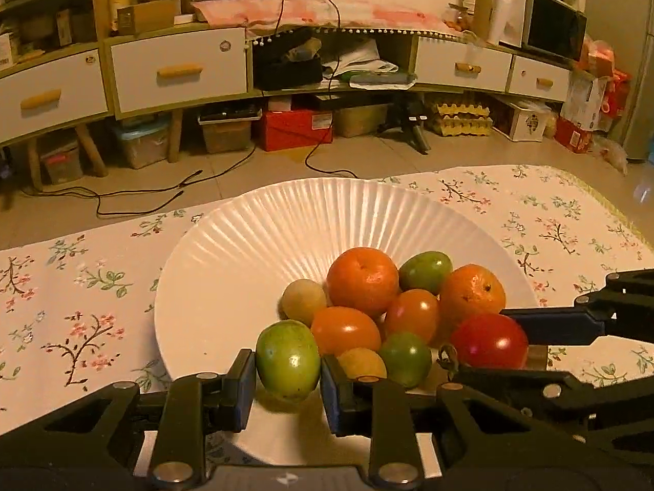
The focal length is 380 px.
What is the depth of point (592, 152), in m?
1.355
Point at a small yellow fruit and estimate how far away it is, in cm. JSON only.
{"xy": [302, 298], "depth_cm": 20.3}
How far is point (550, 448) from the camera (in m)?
0.057
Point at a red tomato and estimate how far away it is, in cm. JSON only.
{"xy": [487, 340], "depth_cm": 14.5}
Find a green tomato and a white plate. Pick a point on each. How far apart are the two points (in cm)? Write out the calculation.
Green tomato: at (288, 358), depth ≈ 13.9 cm
White plate: at (222, 282), depth ≈ 21.1 cm
Difference across the image ≈ 4.5 cm
Depth difference = 21.1 − 13.9 = 7.2 cm
Distance = √(difference across the image² + depth difference²) = √(4.5² + 7.2²) = 8.5 cm
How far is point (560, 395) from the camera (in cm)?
9.7
